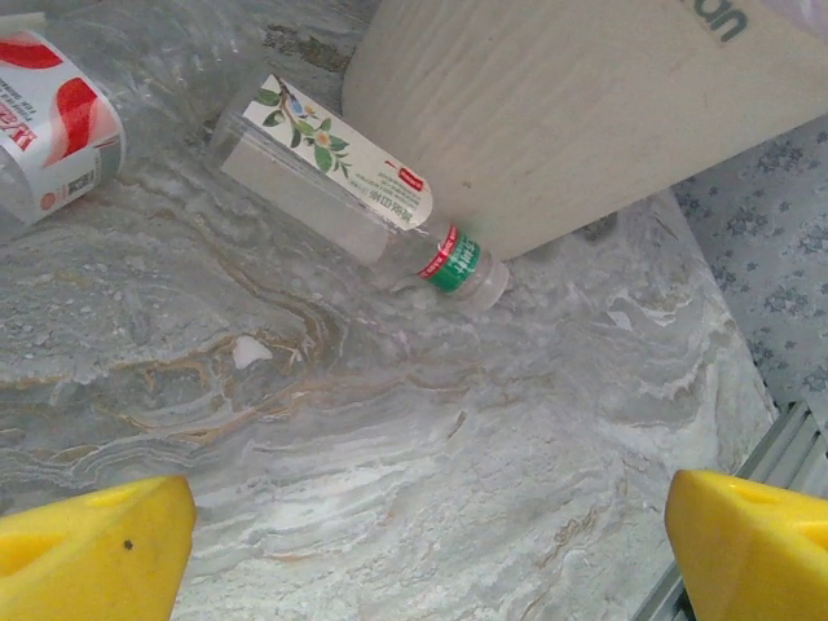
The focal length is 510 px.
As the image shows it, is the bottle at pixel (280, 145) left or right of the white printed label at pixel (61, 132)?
Right

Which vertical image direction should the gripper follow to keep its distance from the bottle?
Down

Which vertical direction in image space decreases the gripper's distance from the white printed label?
Up

